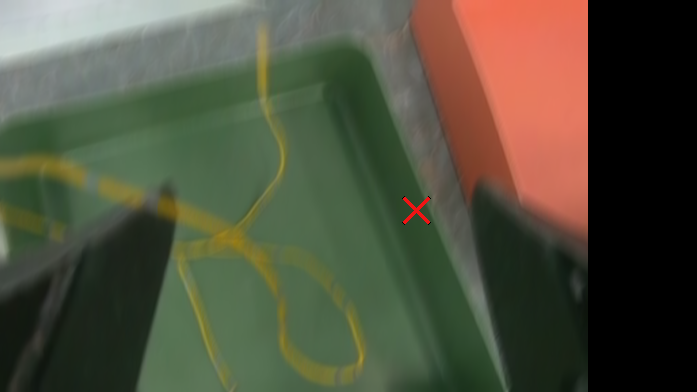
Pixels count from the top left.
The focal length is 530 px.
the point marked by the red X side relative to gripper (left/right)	right
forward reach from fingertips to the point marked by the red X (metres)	0.059
